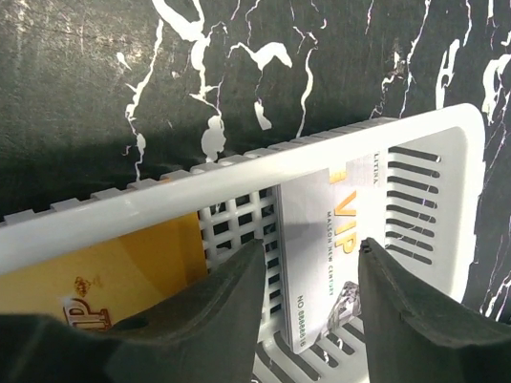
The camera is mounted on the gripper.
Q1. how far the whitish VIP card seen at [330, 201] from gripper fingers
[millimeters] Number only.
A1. 24

